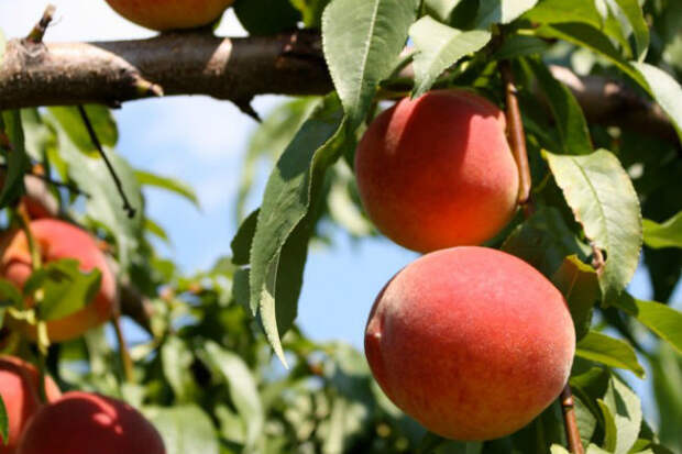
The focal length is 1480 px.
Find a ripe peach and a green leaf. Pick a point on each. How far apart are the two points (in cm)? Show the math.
Ripe peach: pixel (471, 343), depth ≈ 53.2 cm
Green leaf: pixel (292, 221), depth ≈ 52.8 cm
Difference across the image ≈ 7.8 cm
Depth difference = 53.2 − 52.8 = 0.4 cm
Distance = √(difference across the image² + depth difference²) = √(7.8² + 0.4²) = 7.8 cm
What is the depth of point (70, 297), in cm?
78.3
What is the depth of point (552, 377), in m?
0.542
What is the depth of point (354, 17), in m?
0.556
